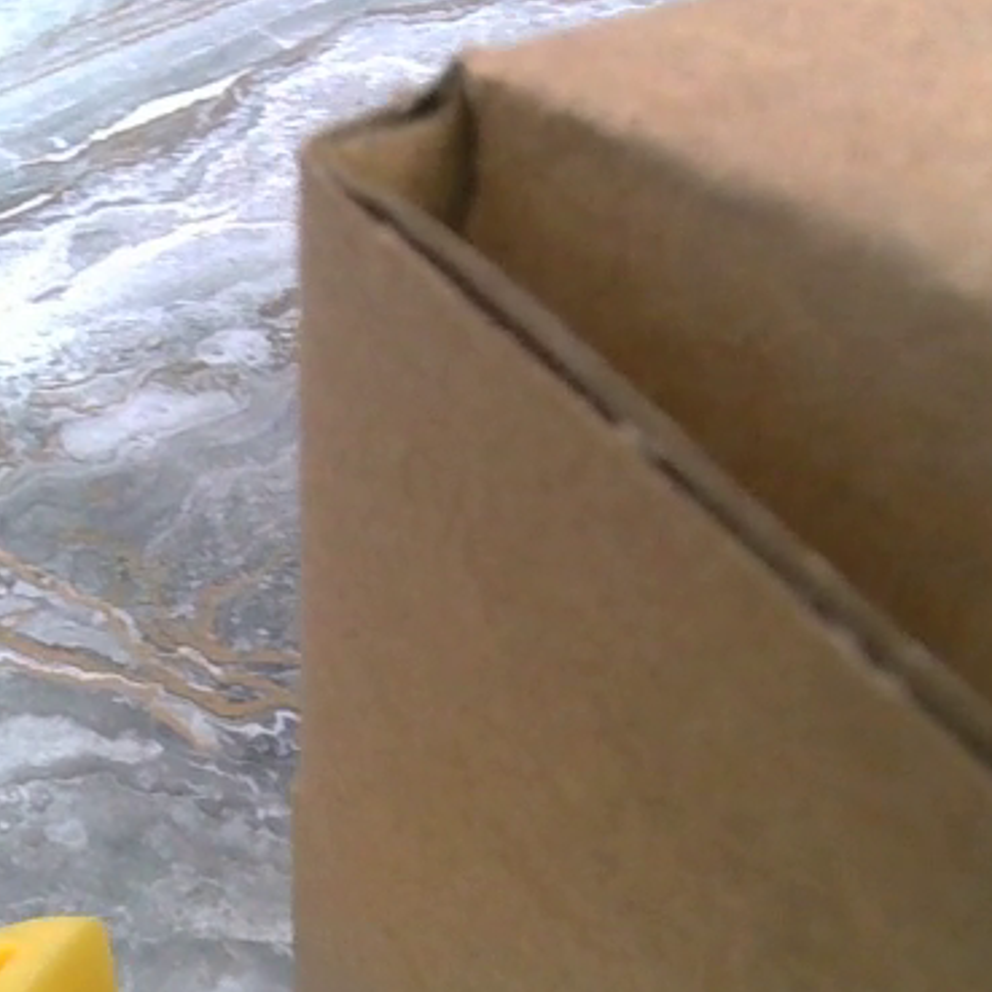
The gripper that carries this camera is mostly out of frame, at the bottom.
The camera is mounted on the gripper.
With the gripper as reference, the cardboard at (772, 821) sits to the right.
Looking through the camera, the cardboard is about 5.3 cm away.
